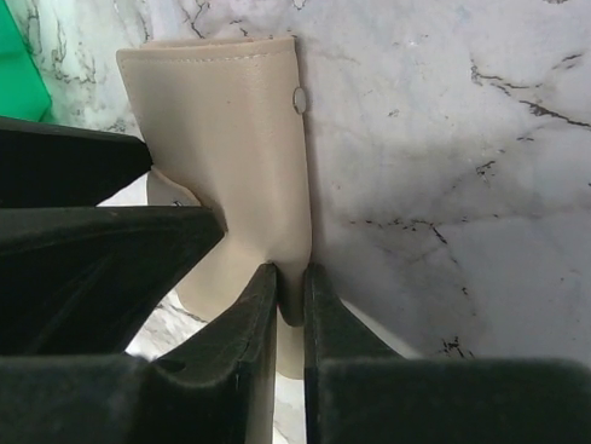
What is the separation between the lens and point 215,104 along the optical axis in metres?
0.129

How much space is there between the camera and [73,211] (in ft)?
0.386

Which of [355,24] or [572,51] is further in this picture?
[355,24]

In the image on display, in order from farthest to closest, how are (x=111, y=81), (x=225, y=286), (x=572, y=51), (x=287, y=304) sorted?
(x=111, y=81) → (x=225, y=286) → (x=287, y=304) → (x=572, y=51)

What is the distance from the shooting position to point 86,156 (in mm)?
162

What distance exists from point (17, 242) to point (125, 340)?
0.153 feet

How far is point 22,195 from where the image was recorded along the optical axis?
15.5 cm

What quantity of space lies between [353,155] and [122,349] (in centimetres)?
8.5

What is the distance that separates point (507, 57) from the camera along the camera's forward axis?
0.289 feet

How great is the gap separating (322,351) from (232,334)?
19mm

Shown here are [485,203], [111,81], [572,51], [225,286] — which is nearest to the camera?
[572,51]

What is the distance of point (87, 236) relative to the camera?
0.379 feet

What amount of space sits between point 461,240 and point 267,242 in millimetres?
57

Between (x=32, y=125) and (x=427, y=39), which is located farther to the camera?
(x=32, y=125)

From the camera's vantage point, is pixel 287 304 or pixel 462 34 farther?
pixel 287 304

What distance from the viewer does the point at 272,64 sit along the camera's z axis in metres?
0.117

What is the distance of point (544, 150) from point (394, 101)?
0.116 ft

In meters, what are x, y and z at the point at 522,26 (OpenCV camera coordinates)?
(0.042, -0.036, 0.084)

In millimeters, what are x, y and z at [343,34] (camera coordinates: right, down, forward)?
(12, -45, 113)

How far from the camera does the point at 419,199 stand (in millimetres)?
115

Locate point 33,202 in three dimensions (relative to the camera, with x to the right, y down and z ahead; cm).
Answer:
(-8.6, -0.6, 15.9)

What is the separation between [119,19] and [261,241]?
0.110m

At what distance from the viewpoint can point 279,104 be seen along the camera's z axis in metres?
0.122
